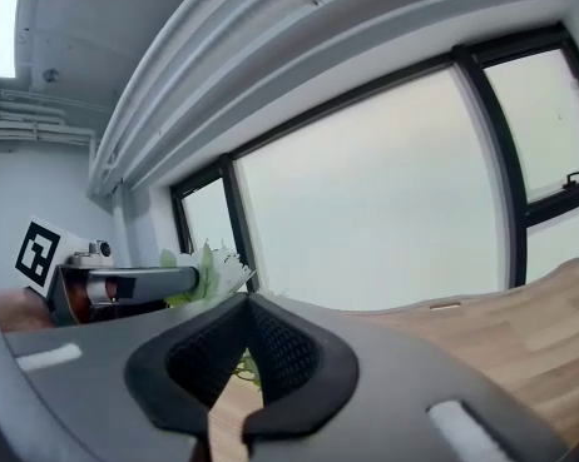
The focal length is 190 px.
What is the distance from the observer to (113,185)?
5.150 ft

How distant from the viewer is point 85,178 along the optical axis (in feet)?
5.189

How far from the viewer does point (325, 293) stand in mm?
1280

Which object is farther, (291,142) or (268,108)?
(291,142)

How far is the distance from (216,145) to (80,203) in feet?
7.272

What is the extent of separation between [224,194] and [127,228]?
5.179 ft

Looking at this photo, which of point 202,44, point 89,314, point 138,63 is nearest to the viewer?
point 89,314

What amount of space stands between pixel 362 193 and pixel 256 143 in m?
0.793

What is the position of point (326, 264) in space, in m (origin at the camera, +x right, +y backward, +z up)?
(0.237, -1.239, -0.217)

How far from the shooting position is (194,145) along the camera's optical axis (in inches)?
45.13

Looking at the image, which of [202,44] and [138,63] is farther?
[138,63]

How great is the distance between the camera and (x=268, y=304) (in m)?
0.096

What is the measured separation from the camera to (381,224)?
1.045 m

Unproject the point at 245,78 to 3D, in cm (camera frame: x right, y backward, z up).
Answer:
(-22.2, -84.4, 86.3)

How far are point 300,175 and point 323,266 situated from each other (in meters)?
0.601

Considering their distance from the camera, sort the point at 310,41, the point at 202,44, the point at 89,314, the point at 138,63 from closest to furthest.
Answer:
the point at 89,314
the point at 202,44
the point at 310,41
the point at 138,63

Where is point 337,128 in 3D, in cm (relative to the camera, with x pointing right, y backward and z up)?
(30.7, -103.5, 59.7)

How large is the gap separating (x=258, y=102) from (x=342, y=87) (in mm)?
466

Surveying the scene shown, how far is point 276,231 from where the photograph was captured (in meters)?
1.369

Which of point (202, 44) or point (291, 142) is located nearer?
point (202, 44)

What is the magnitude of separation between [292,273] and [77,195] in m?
2.798

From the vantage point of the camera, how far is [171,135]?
118.6cm

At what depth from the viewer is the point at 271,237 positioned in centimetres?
139.7
